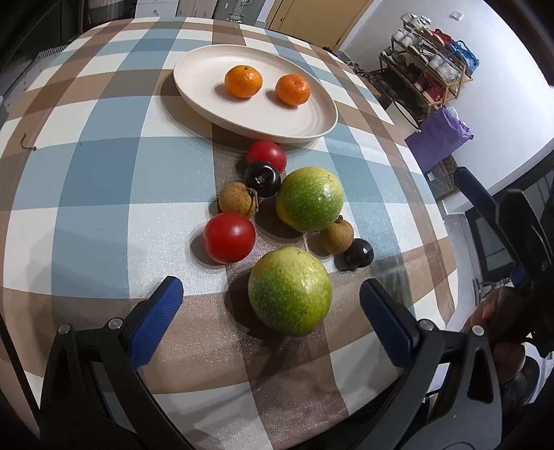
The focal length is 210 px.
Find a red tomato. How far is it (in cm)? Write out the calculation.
Pixel: (229, 235)
Endpoints: (203, 242), (255, 232)
Span in pixels = √((255 − 203)² + (242 − 232)²) = 53 px
Real span ≈ 3.6 cm
Depth = focal length × real span / span in pixels = 210 × 3.6 / 53 = 14.3 cm
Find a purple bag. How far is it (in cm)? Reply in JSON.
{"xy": [443, 133], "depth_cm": 104.4}
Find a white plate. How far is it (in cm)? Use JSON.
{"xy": [260, 116], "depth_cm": 24.0}
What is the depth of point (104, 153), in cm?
15.0
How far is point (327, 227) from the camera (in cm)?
17.1
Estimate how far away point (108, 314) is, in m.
0.11
